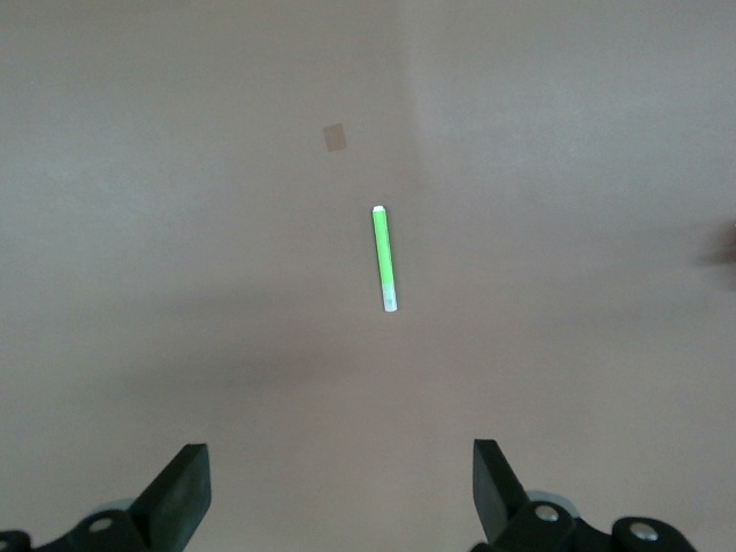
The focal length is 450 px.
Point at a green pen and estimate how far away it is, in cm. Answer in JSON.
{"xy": [385, 258], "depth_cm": 55.9}
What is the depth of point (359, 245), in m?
0.561
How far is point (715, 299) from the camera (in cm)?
56.5
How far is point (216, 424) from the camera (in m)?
0.607
